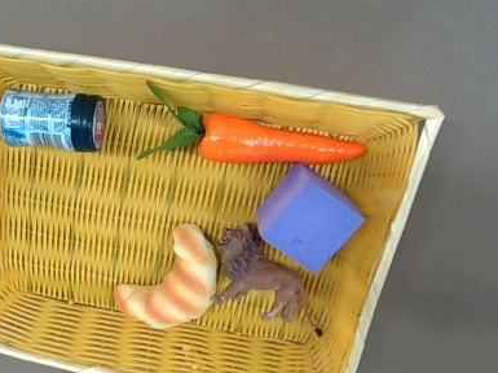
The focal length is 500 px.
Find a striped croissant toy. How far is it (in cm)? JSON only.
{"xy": [179, 299], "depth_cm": 47.4}
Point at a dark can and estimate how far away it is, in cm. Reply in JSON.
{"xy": [49, 119], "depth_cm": 40.4}
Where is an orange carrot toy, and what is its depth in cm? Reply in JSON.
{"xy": [228, 139], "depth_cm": 41.2}
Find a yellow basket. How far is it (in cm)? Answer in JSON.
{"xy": [49, 228], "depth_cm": 49.6}
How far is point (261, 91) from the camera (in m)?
0.370
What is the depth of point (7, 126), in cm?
40.6
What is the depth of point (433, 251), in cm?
47.1
